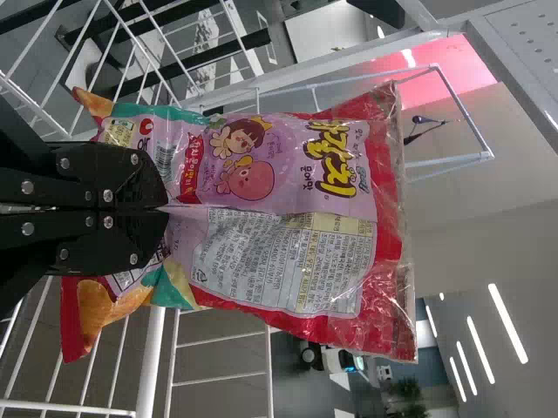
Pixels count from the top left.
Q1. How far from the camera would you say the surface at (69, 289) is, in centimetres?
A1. It's 16.6 centimetres away.

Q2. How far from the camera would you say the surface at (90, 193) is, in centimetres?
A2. It's 12.9 centimetres away.

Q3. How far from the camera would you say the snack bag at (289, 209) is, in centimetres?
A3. It's 17.0 centimetres away.

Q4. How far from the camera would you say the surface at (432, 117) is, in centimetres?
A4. It's 158.6 centimetres away.

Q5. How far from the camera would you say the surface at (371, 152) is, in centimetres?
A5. It's 18.5 centimetres away.

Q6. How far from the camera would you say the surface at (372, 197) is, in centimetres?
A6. It's 17.6 centimetres away.

